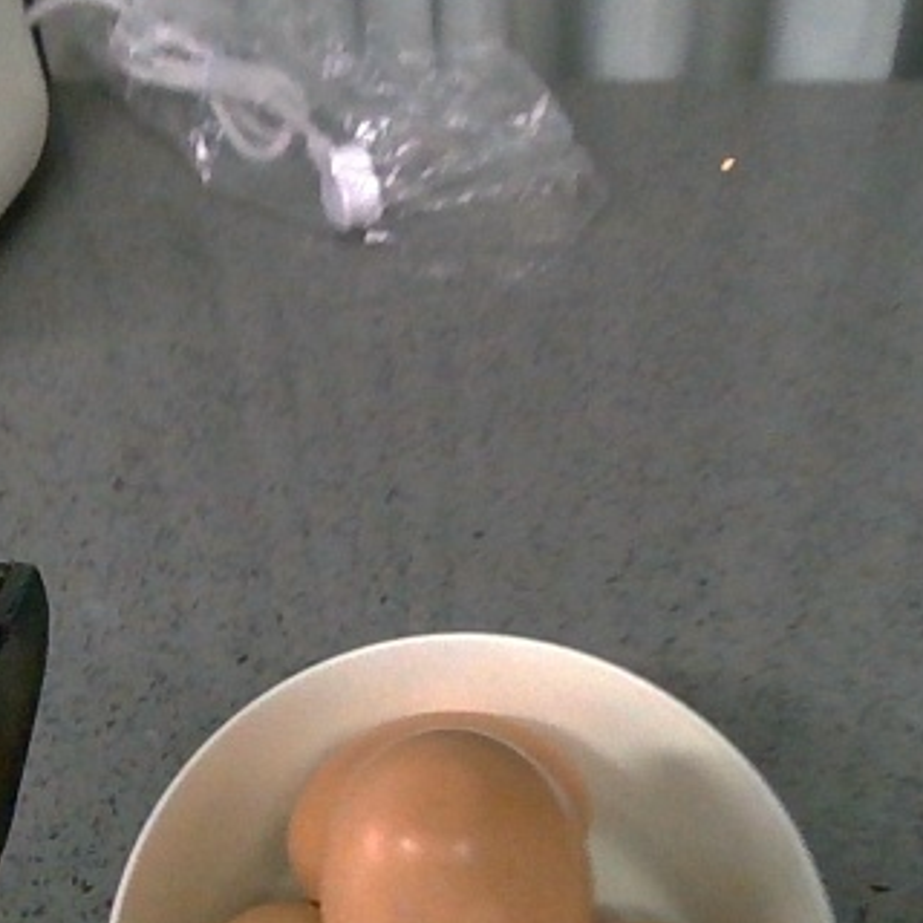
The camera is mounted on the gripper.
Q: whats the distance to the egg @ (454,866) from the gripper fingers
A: 81 mm.
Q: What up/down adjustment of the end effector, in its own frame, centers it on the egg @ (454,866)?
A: 76 mm down.
